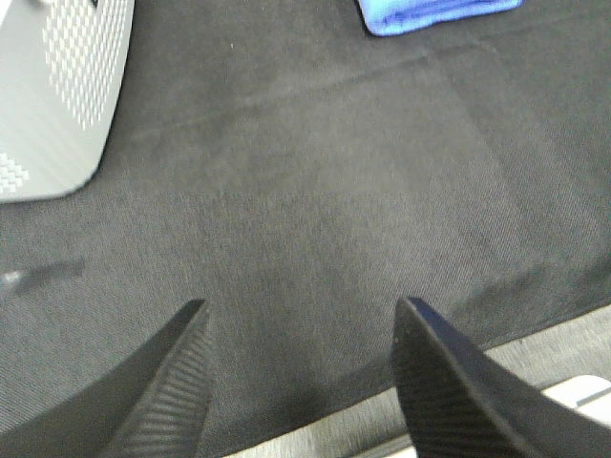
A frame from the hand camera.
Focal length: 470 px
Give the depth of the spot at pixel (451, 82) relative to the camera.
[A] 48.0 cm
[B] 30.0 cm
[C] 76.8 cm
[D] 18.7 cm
[A]
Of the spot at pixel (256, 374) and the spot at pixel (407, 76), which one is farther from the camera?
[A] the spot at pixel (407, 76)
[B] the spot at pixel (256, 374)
[A]
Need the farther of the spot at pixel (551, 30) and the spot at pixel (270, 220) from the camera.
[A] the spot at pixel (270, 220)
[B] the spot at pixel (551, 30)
[B]
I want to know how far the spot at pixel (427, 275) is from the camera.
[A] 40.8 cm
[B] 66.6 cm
[A]
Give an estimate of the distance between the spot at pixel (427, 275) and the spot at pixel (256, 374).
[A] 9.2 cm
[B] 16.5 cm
[B]
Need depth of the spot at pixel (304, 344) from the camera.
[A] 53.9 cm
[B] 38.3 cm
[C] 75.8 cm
[B]
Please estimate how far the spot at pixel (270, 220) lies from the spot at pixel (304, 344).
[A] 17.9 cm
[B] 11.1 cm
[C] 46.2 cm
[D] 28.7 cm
[B]
